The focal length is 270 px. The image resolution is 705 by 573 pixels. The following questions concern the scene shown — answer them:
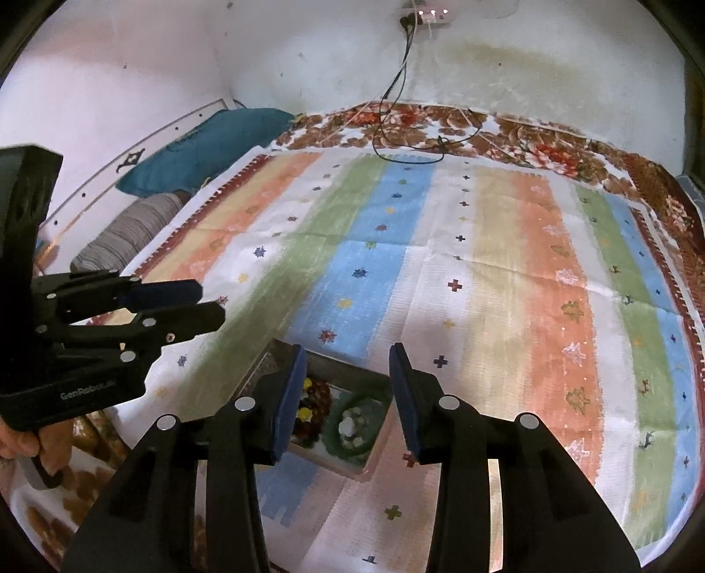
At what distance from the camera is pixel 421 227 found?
45.8 cm

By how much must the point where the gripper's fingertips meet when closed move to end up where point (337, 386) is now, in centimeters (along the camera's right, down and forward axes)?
(-1.7, 7.3, 15.8)

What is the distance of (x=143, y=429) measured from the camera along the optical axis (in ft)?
0.82

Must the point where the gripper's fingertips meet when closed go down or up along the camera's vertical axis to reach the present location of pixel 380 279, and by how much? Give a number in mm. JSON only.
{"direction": "up", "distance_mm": 49}

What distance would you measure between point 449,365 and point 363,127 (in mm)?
851

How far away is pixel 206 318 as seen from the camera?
0.443 ft

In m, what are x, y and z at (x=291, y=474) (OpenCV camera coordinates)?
(-0.060, 0.185, 0.220)

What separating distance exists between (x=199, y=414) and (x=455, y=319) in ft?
1.12

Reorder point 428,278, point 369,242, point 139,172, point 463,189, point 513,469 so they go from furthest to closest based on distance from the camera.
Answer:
point 139,172
point 463,189
point 369,242
point 428,278
point 513,469

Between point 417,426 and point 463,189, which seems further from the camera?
point 463,189

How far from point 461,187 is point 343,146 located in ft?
1.40

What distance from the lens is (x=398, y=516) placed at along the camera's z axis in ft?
0.58

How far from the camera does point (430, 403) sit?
8.6 centimetres

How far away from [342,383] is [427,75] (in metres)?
1.00

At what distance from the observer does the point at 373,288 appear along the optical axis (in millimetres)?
383

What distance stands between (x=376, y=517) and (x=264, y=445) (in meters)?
0.21

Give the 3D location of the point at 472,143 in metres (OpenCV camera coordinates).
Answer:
(0.364, -0.438, 0.676)

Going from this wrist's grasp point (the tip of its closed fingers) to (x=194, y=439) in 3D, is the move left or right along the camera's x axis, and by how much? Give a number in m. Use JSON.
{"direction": "left", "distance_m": 0.048}

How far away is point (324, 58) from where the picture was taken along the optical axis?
0.78 m

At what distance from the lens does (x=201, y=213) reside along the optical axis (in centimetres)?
63.7

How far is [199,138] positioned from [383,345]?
37.61 inches

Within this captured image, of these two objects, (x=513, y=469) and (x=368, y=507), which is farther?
(x=368, y=507)

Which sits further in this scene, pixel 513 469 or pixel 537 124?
pixel 537 124

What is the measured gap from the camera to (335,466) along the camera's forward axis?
178 mm

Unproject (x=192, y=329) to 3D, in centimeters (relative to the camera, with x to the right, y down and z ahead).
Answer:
(-8.5, 2.2, 12.6)

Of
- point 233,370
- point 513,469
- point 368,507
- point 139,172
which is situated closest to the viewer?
point 513,469

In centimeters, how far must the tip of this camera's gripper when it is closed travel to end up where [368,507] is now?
17.6
